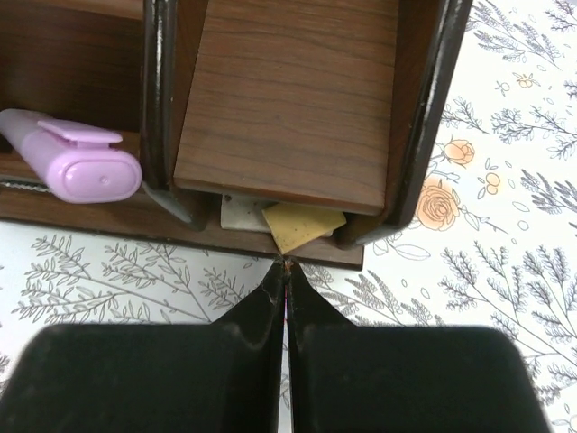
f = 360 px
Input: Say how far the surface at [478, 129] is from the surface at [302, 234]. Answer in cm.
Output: about 14.3cm
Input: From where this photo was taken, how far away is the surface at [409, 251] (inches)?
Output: about 7.9in
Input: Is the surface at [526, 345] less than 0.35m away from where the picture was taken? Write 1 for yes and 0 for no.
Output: 1
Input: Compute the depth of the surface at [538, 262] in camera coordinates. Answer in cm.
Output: about 20.6cm
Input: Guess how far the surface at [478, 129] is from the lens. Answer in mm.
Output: about 219mm
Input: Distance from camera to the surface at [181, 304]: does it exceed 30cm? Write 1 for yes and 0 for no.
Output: 0
